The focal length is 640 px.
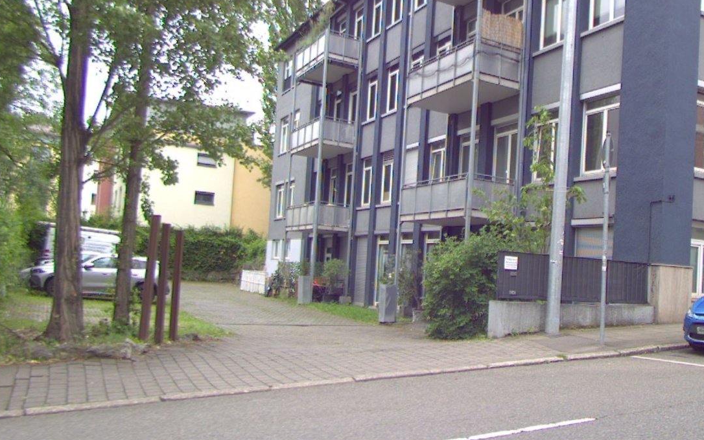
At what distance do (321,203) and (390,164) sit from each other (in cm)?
420

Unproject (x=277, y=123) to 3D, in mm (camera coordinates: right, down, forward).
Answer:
(-4552, -5727, 40494)

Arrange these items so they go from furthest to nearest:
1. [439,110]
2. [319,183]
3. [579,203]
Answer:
1. [319,183]
2. [439,110]
3. [579,203]

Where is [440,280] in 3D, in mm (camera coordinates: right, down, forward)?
(2187, 1438, 15509)

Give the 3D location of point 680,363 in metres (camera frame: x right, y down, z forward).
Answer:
(4.75, 1.99, 8.76)

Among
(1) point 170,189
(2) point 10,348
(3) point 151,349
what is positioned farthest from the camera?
(1) point 170,189

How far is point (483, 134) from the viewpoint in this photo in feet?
67.0

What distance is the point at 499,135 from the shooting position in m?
20.8

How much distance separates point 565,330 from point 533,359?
9.22 feet

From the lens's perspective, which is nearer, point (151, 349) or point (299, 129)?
point (151, 349)

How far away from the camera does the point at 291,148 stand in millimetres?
32185

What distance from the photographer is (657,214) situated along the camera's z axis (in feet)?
45.6

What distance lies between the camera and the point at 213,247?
45774mm

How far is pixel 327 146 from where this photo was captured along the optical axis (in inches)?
1211

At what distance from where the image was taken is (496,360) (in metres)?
9.40

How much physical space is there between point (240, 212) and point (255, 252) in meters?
9.46

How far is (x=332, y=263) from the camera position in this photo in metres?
28.2

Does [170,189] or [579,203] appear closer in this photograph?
[579,203]

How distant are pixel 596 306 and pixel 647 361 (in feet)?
14.4

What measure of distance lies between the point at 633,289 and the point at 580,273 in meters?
1.66

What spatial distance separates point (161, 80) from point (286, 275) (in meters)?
20.8

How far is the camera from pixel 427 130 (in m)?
24.0

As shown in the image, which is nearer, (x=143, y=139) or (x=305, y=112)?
(x=143, y=139)
